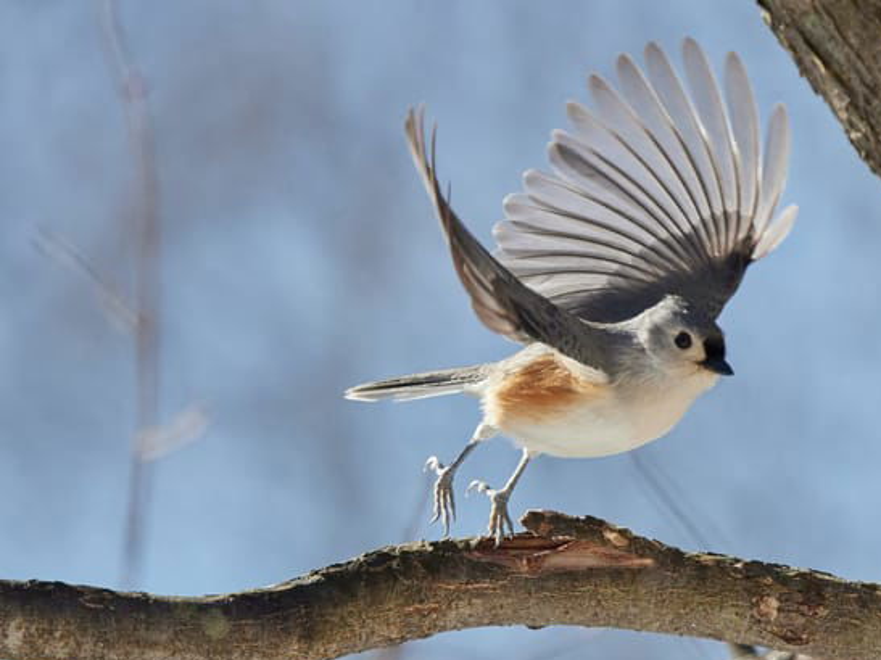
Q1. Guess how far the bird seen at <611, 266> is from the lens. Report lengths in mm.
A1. Around 600 millimeters.

